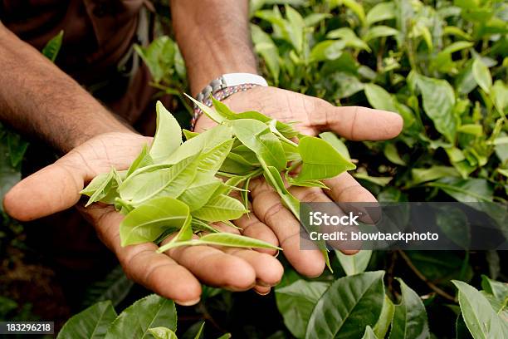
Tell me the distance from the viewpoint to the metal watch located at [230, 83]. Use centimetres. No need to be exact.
74 cm, roughly.
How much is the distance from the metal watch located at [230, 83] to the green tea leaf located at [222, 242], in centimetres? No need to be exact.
About 24 cm apart.
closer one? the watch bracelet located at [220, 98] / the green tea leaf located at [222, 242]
The green tea leaf is in front.
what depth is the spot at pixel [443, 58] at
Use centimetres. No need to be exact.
It's 75 cm away.
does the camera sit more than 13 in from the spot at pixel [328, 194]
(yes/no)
yes
